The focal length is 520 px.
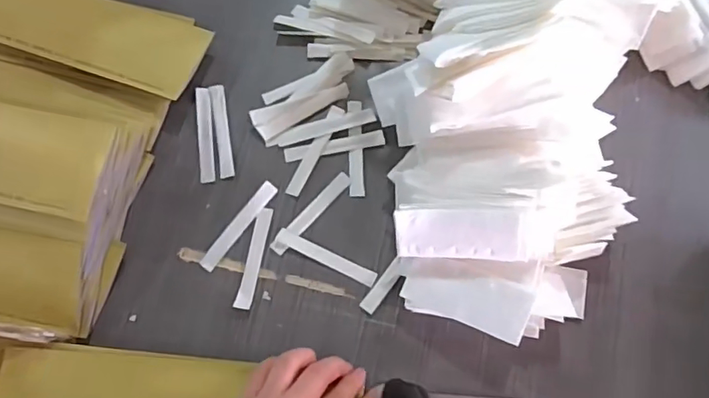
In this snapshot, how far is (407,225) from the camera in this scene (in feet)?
1.295

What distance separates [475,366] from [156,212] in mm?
305

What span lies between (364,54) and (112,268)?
0.296 metres

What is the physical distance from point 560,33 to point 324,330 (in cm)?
29.4

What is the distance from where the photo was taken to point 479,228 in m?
0.382

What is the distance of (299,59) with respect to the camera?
49.5 centimetres

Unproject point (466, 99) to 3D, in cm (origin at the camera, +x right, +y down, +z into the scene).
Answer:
(8.1, -7.2, 37.5)

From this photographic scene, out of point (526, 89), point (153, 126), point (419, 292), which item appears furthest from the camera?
point (153, 126)

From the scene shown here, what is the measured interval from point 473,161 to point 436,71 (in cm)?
7.4

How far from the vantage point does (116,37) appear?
1.540 feet

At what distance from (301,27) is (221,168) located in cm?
15.7

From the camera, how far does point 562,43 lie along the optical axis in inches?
15.00

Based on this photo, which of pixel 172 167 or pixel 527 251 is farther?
pixel 172 167

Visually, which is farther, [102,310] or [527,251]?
[102,310]

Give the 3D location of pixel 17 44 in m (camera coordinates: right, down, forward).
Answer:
(-0.309, -0.142, 0.477)

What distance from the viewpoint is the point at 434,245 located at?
0.400m

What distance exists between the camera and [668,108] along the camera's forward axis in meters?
0.493

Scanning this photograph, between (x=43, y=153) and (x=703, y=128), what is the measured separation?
57.9cm

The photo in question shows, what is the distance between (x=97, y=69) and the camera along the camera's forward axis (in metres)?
0.463

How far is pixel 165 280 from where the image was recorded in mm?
444

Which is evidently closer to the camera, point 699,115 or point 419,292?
point 419,292

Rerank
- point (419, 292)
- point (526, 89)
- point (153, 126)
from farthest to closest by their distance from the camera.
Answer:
point (153, 126)
point (419, 292)
point (526, 89)

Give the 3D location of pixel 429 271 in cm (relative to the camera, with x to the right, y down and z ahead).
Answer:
(5.9, 5.7, 41.0)
